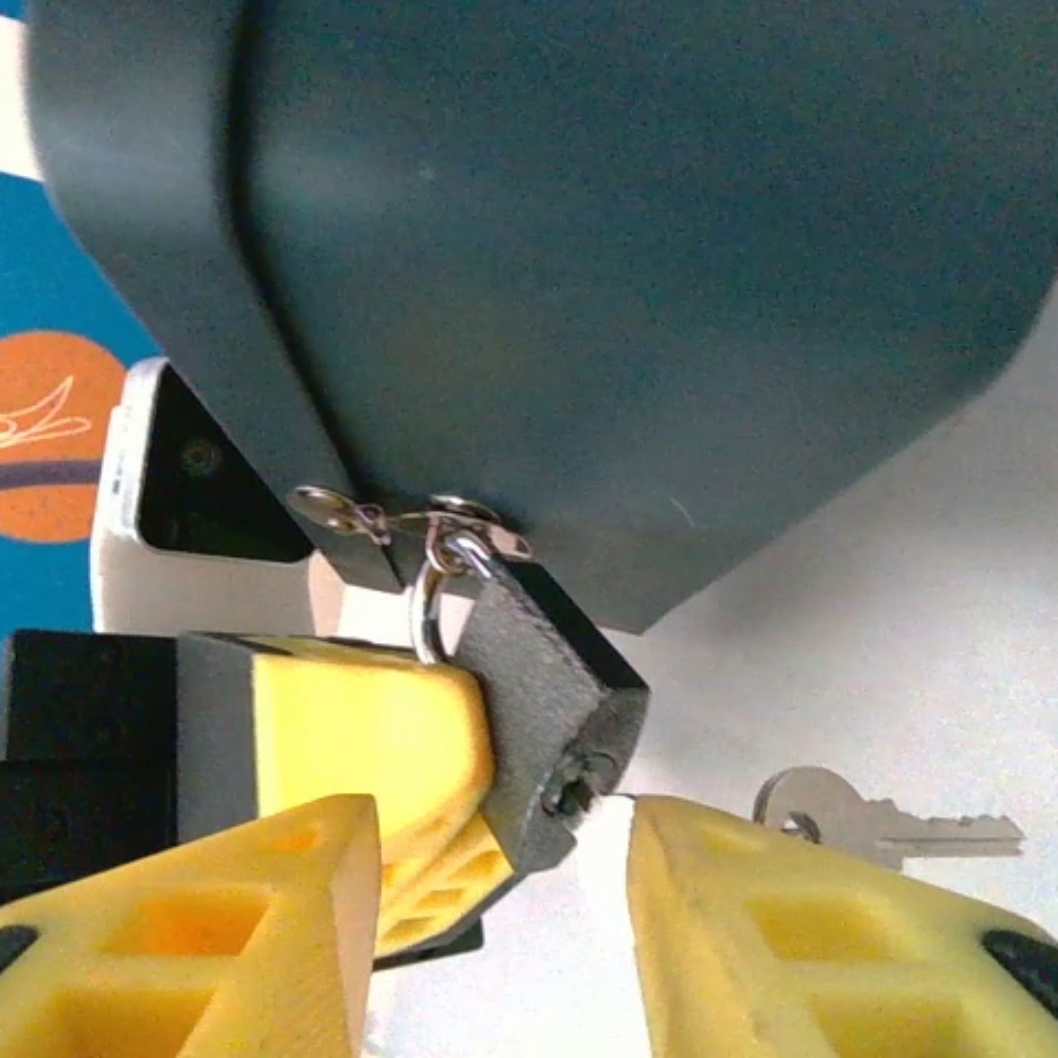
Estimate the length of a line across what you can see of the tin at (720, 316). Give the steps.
Physical size ≈ 7.7 cm
Edges: (139, 316), (1037, 316)
Size in pixels = 1037 - 139 = 898 px
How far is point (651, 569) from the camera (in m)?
0.136
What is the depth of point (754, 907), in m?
0.068
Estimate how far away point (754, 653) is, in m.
0.200
